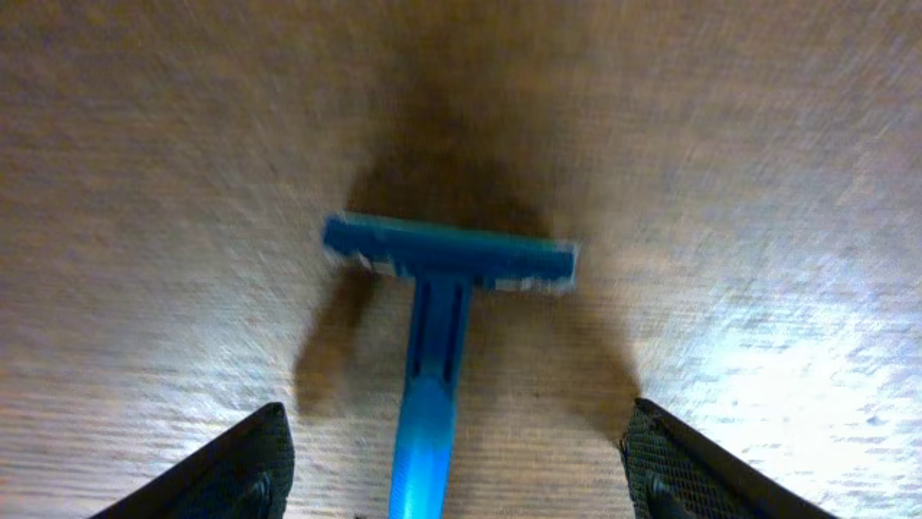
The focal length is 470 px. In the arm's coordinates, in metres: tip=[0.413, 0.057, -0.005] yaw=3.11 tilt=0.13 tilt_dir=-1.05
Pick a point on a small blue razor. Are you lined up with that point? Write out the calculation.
Small blue razor: pixel (455, 260)
Where the gripper would land: (457, 426)
Offset right in the picture ≈ 0.000 m
Offset up in the picture ≈ 0.038 m
Picture right, in the arm's axes = (cos(yaw), sin(yaw)) = (cos(3.11), sin(3.11)) = (-1.000, 0.032)
Picture up, in the arm's axes = (-sin(yaw), cos(yaw)) = (-0.032, -1.000)
Move = offset right × picture right + offset up × picture up = 0.000 × (-1.000, 0.032) + 0.038 × (-0.032, -1.000) = (-0.001, -0.038) m
Target = tip + move = (0.413, 0.057) + (-0.001, -0.038) = (0.412, 0.019) m
Length of the move = √((-0.001)² + (-0.038)²) = 0.038 m
Lined up (within 0.02 m)? 0.038 ≥ 0.02, so no
